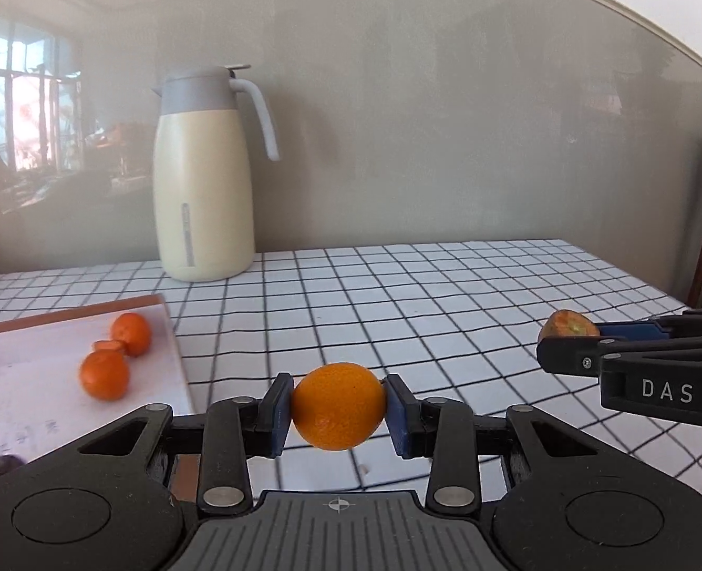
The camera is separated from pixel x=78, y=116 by 18.5 inches.
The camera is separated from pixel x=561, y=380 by 11.6 inches.
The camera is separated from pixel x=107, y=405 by 9.8 inches.
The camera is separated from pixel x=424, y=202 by 25.5 inches.
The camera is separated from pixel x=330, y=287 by 18.6 inches.
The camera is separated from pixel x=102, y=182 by 20.5 inches.
